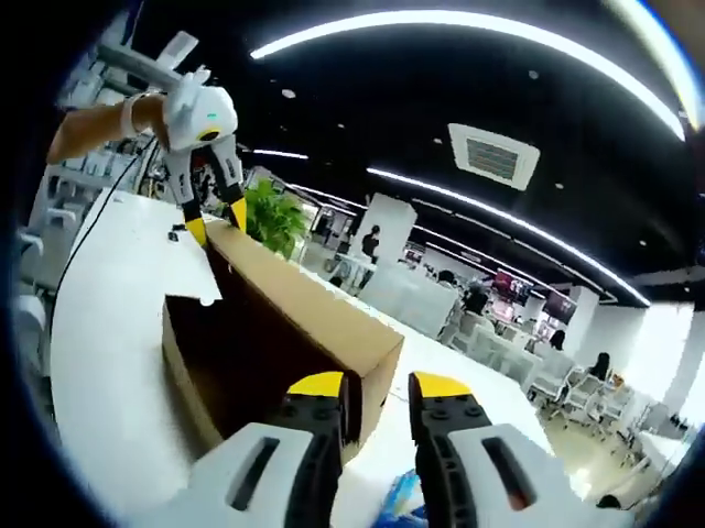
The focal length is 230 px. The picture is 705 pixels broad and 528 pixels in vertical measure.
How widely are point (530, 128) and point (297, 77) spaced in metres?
2.718

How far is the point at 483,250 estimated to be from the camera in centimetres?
439.1

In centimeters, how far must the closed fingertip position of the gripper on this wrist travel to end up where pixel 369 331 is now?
2.2

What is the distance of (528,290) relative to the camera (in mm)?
2788

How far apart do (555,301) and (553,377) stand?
1149 millimetres

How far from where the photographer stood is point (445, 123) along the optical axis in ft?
6.929

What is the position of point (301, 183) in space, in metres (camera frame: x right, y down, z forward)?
(-1.594, -2.003, 5.003)

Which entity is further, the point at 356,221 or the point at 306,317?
the point at 356,221

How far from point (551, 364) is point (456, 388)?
119.67 inches

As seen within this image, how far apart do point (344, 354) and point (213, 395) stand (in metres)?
0.258

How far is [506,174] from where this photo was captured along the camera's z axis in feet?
7.405

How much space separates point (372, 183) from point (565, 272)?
190.89 inches

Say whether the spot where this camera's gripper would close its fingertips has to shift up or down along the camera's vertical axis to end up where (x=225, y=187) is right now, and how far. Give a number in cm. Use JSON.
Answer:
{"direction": "up", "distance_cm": 15.0}

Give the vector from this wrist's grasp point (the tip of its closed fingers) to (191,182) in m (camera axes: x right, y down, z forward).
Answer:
(-0.205, -0.150, 0.056)

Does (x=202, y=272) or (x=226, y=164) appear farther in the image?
(x=202, y=272)

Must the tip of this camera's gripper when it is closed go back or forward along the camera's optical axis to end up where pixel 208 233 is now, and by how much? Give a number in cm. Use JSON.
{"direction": "forward", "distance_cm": 9.2}

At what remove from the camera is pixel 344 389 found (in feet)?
0.304

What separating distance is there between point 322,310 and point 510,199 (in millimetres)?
3577

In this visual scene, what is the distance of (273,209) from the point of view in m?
0.738

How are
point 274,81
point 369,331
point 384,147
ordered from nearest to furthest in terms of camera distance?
point 369,331 < point 274,81 < point 384,147

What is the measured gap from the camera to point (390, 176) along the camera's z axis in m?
4.083

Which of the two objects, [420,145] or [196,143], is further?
[420,145]

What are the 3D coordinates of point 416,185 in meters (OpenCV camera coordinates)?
(0.873, -1.536, 4.022)

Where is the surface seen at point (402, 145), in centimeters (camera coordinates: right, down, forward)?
(47.7, -177.5, 299.0)

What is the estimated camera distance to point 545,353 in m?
2.092

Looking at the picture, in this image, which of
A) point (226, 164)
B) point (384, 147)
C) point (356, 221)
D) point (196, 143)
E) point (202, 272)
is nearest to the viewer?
point (196, 143)

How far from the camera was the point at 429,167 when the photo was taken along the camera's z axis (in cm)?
325.4
